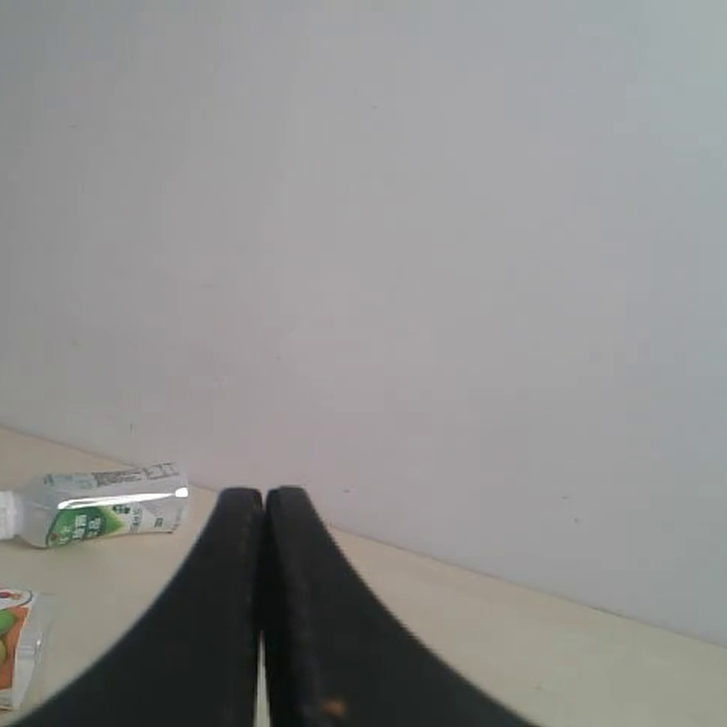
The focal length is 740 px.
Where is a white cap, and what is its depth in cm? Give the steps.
Pixel: (5, 503)
Edge pixels: (3, 491), (3, 538)
Size in pixels = 538 - 491 = 47 px
Real size ≈ 4.0 cm
Depth = focal length * real size / size in pixels = 740 * 4.0 / 47 = 63.0 cm
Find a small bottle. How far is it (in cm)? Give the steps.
Pixel: (61, 508)
Edge pixels: (84, 473), (90, 537)
Size in pixels = sqrt((90 - 84)^2 + (537 - 473)^2) = 64 px
Real size ≈ 5.6 cm
Depth = focal length * real size / size in pixels = 740 * 5.6 / 64 = 64.8 cm
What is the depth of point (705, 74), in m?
0.568
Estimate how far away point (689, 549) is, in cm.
65.4
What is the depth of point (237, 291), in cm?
73.8
